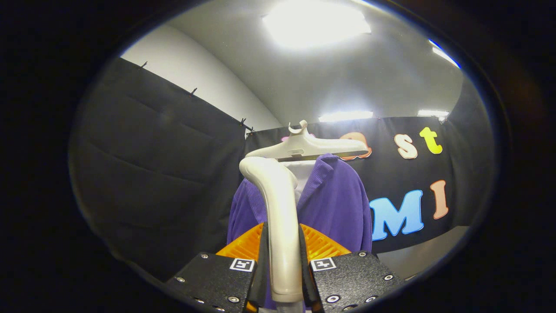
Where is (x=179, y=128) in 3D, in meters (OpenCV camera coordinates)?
(-0.660, -0.242, 0.715)

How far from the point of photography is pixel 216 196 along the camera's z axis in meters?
0.83

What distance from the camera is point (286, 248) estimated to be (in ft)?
0.31

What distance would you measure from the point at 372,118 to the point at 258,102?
2247 millimetres

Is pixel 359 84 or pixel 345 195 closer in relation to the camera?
pixel 345 195

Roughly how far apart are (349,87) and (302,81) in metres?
0.85

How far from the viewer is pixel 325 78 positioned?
1925mm

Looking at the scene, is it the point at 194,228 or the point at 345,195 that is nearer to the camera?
the point at 345,195

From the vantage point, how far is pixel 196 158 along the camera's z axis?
787 millimetres

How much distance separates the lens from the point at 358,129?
0.94 meters

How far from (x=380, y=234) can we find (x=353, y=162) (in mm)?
544

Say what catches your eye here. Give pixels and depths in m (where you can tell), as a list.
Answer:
- steamer [278, 217]
- hanger [306, 147]
- purple garment [334, 204]: 0.265 m

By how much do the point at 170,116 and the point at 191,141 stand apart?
261mm

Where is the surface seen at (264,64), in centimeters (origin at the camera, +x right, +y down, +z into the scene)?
(-28.1, -177.6, 174.7)

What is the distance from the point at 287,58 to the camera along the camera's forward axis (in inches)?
62.63

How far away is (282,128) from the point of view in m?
1.15

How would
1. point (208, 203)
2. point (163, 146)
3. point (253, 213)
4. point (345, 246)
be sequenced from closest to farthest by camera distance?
1. point (345, 246)
2. point (253, 213)
3. point (163, 146)
4. point (208, 203)

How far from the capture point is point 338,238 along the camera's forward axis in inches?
9.05
